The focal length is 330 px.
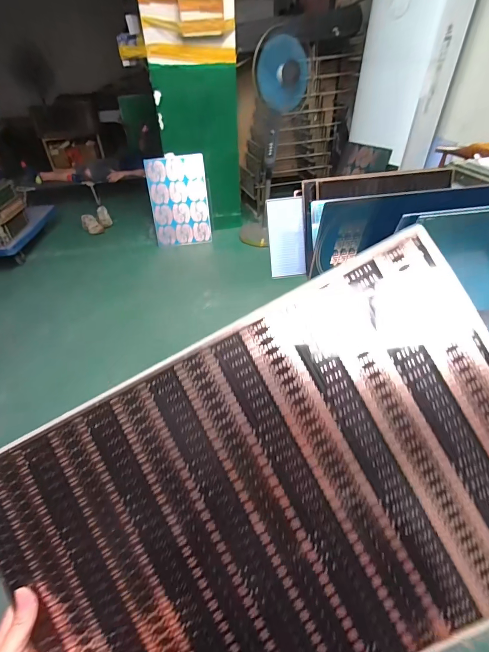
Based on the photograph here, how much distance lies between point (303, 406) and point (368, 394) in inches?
2.32

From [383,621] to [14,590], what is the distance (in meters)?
0.342

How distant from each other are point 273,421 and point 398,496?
0.127 meters

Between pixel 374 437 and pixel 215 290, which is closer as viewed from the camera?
pixel 374 437

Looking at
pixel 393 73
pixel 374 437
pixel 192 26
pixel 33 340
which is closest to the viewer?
pixel 374 437

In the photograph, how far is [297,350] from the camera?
308 mm

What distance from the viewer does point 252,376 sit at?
308 millimetres

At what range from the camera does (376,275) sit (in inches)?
12.12

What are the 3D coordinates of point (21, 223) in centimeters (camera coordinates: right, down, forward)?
(-147.6, -67.2, 216.6)

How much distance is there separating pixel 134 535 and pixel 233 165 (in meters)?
2.382

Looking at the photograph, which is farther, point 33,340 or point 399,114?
point 399,114

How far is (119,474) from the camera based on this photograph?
1.012ft

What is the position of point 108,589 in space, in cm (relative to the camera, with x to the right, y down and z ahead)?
(-13.0, 25.2, 29.8)

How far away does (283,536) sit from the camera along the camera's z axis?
29.0 cm

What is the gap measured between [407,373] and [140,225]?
8.465 ft

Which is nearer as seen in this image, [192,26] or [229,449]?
[229,449]

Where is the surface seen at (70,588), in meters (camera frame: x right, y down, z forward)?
(-0.168, 0.254, 0.300)

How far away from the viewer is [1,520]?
31.2 cm

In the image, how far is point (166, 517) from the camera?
0.299 m

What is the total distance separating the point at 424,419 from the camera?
0.952 feet

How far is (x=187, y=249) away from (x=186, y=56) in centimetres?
104.6

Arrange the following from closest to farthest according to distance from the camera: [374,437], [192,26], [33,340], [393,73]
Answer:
1. [374,437]
2. [33,340]
3. [192,26]
4. [393,73]

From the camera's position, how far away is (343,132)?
248.8 cm
